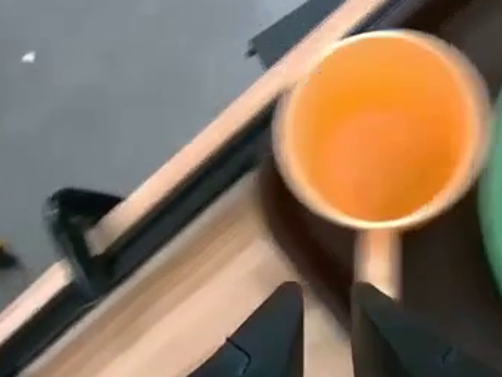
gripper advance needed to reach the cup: 16.9 cm
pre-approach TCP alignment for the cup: 4.1 cm right / 1.5 cm up
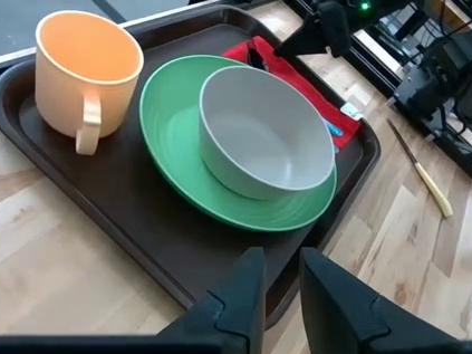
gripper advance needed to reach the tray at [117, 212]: 22.4 cm
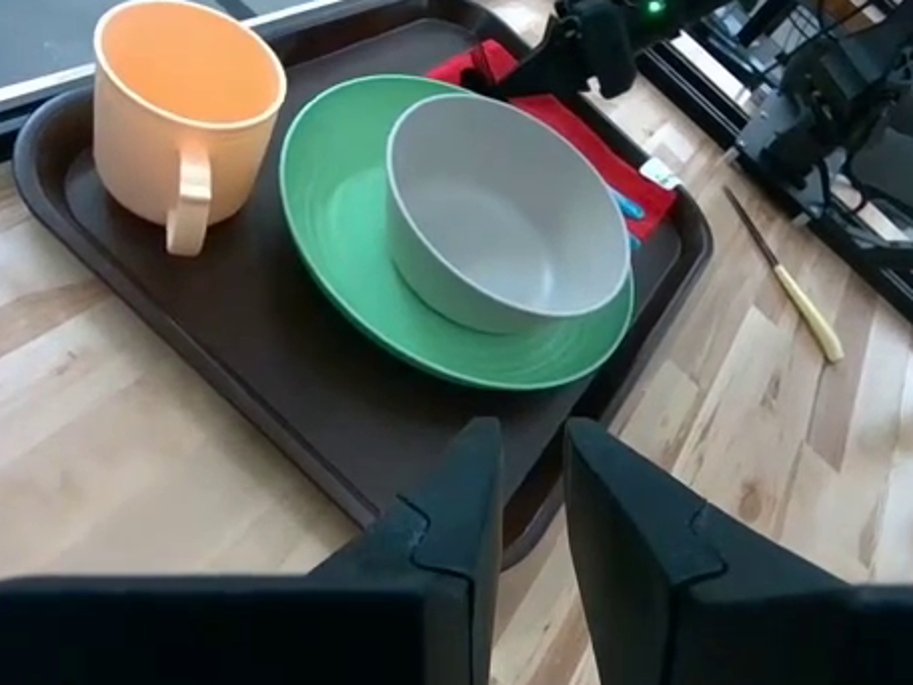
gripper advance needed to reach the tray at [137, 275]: 23.3 cm
